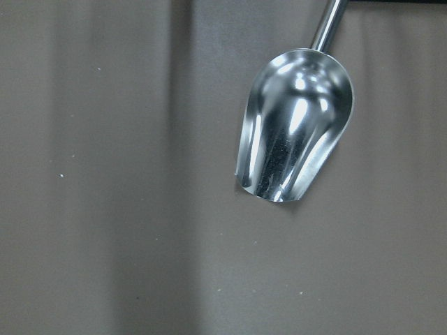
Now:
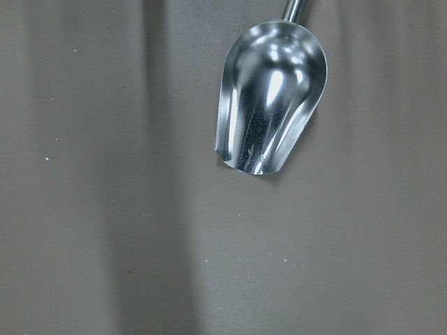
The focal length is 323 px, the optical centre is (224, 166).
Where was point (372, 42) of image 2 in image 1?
[396, 75]
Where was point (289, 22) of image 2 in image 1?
[317, 51]
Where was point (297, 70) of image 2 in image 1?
[321, 99]
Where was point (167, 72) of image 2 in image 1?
[189, 95]
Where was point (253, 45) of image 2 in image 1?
[280, 72]
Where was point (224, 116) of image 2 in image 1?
[246, 142]
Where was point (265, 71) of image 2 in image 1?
[289, 98]
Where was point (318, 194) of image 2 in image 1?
[338, 225]
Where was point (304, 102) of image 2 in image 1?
[328, 132]
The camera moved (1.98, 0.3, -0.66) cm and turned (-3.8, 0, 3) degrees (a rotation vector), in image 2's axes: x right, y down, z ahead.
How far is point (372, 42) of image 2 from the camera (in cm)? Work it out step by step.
Same point in image 1: (396, 75)
Lens distortion: small
Corrected for the turn = (396, 75) rotated by (3.8, 0, -3) degrees = (394, 42)
Shift in x = 394 - 372 = 22 px
Pixels from centre = 394 - 224 = 170 px
Depth = (focal length * move right - pixels from centre * move ahead) / shift = (323 * 1.98 - 170 * (-0.66)) / 22 = (639.54 - (-112.2)) / 22 = 751.74 / 22 = 34.2 cm
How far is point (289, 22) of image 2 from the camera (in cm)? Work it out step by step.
Same point in image 1: (317, 51)
Lens distortion: small
Corrected for the turn = (317, 51) rotated by (3.8, 0, -3) degrees = (313, 21)
Shift in x = 313 - 289 = 24 px
Pixels from centre = 313 - 224 = 89 px
Depth = (focal length * move right - pixels from centre * move ahead) / shift = (323 * 1.98 - 89 * (-0.66)) / 24 = (639.54 - (-58.74)) / 24 = 698.28 / 24 = 29.1 cm
